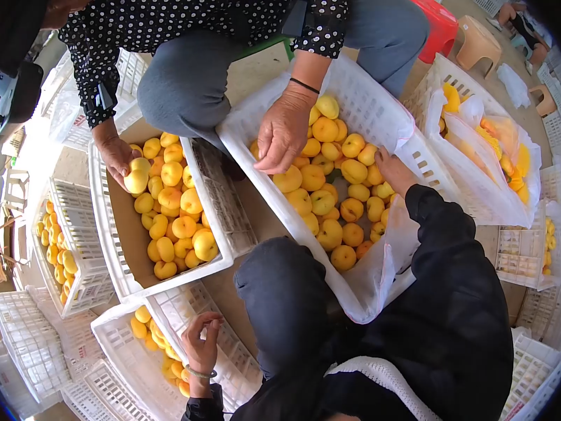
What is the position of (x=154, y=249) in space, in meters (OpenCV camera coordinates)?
(-0.381, 0.116, 0.562)

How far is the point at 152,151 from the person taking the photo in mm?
603

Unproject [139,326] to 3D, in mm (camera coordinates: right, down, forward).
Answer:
(-457, 373, 512)

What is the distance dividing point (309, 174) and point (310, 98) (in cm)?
30.0

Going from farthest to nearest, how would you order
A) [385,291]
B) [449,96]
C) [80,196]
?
1. [80,196]
2. [449,96]
3. [385,291]

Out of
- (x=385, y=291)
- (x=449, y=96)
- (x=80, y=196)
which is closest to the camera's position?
(x=385, y=291)

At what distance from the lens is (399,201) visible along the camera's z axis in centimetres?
49.2

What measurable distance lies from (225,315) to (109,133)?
68.3 centimetres

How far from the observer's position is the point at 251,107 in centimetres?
43.0

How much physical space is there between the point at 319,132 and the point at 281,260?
0.418m

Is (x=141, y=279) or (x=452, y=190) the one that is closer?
(x=452, y=190)

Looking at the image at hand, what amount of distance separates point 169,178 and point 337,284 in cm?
52.7

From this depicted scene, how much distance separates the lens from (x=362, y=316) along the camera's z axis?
348 mm

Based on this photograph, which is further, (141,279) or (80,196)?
(80,196)

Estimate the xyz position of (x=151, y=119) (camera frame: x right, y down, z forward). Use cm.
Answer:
(-18.4, -13.3, 24.9)

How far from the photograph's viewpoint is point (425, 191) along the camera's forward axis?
35.4cm

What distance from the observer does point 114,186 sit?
1.684 feet

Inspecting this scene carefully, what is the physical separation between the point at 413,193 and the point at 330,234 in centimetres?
24.8

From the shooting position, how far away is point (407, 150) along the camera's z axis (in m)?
0.429

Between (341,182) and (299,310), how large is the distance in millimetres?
462

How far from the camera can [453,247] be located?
0.236 meters

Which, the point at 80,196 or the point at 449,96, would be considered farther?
the point at 80,196

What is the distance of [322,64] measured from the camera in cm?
27.9
